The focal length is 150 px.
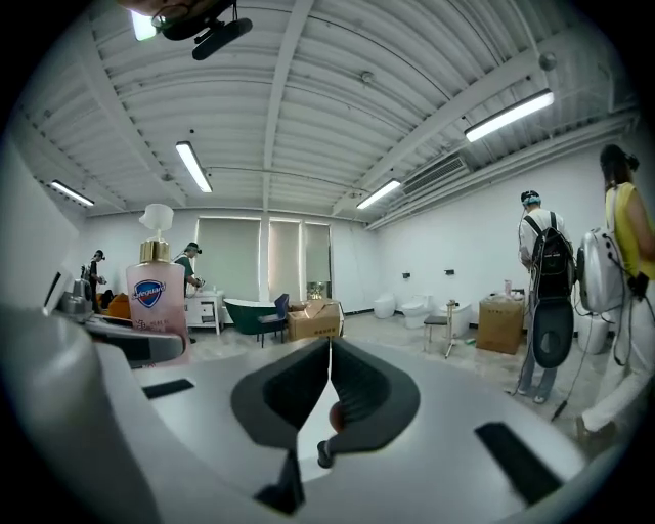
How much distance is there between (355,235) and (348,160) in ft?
8.724

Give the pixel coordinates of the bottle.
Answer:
(155, 287)

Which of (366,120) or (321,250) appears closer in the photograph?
(366,120)

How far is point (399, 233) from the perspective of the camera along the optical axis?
13.617ft

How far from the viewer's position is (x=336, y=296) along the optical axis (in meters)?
4.387

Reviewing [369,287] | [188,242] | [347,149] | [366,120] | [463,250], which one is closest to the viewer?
[366,120]

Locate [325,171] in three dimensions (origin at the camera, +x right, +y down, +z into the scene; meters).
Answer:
(-0.130, -1.675, 2.589)

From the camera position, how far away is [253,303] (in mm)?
3024

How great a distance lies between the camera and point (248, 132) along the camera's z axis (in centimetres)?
155.0

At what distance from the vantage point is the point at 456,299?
2.669 m

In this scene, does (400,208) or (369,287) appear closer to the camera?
(400,208)

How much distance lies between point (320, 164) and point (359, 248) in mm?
2885

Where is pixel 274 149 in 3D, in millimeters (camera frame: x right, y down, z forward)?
(-876, -1706, 1954)

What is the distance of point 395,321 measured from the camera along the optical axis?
3462mm

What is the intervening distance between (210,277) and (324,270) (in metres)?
3.015

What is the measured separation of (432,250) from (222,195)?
5.016 meters

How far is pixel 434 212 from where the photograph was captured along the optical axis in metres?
3.131

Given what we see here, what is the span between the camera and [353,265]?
466.5 centimetres
